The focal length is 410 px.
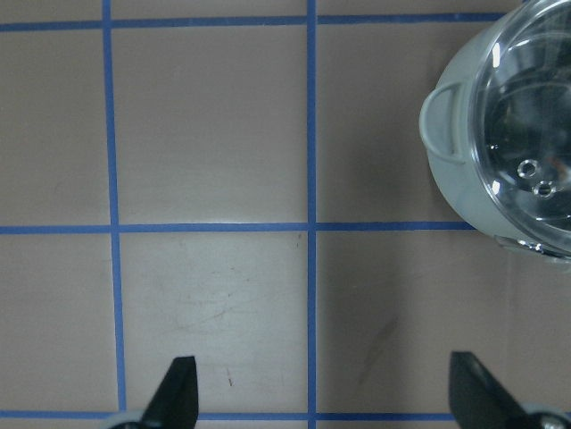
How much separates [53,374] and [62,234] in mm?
180

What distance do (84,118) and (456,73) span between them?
1.349 ft

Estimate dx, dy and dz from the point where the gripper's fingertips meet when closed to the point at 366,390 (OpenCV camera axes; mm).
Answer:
(83, 159, 348)

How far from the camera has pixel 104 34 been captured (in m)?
0.48

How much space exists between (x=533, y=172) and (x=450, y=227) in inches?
4.11

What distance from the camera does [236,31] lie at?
0.47 metres

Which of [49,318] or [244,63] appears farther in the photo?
[49,318]

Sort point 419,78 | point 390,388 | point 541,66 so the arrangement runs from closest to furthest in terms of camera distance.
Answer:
point 541,66 < point 419,78 < point 390,388

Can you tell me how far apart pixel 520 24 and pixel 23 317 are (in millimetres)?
623

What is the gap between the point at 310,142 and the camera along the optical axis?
0.48m

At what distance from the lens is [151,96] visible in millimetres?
483

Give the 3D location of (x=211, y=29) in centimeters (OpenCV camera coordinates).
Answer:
(-9.0, -21.2, 47.4)

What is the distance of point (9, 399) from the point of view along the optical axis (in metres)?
0.52

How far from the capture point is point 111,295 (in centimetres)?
50.6

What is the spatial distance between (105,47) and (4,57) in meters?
0.12

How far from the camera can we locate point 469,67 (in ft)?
1.17

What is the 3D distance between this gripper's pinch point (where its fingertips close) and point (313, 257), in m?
0.34

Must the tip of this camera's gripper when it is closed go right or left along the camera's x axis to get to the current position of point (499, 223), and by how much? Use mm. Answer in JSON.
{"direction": "right", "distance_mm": 179}

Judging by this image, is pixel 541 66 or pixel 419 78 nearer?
pixel 541 66

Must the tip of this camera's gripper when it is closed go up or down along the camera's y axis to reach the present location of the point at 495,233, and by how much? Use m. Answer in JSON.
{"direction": "up", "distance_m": 0.039}

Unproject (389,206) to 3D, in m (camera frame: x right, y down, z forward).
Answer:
(0.118, -0.008, 0.487)

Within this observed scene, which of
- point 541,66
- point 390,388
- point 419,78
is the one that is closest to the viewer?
point 541,66

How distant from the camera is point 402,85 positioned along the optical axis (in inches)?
18.67

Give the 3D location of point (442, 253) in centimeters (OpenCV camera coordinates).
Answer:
(18.2, 4.7, 49.0)

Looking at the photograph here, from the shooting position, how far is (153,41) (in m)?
0.48

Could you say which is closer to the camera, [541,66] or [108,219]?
[541,66]

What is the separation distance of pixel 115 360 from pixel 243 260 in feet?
0.67
